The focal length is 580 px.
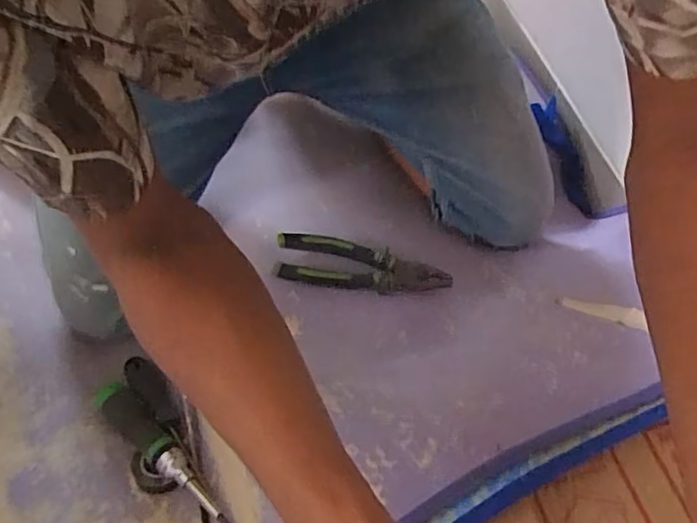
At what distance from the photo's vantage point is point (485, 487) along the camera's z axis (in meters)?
0.40

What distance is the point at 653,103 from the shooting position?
1.033 ft

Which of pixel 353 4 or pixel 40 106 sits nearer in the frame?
pixel 40 106

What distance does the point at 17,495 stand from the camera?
531 mm

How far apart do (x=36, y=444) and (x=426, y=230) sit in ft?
1.60

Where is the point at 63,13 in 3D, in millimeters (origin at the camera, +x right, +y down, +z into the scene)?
(-122, -106, 249)

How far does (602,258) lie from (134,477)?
0.61 metres

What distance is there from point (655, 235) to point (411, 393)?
0.861 feet

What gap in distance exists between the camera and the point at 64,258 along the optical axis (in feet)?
2.02

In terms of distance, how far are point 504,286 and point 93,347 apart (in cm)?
49.0

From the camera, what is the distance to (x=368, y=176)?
0.73 m

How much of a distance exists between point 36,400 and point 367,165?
460 mm

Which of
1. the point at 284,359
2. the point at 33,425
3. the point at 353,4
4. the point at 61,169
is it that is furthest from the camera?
the point at 33,425

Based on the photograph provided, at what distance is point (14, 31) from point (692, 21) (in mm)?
293

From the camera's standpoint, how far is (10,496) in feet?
1.73

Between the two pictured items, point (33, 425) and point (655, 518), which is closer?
point (655, 518)

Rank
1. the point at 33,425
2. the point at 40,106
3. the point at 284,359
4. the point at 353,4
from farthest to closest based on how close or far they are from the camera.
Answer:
the point at 33,425
the point at 353,4
the point at 284,359
the point at 40,106

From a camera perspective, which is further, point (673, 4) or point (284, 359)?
point (284, 359)

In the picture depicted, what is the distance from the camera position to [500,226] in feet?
2.28

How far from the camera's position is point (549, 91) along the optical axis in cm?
81.7

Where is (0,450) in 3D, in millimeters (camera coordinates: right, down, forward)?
(-329, 179, 545)

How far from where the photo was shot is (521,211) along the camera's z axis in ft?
2.21

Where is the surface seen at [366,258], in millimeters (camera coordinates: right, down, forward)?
(19, -4, 617)
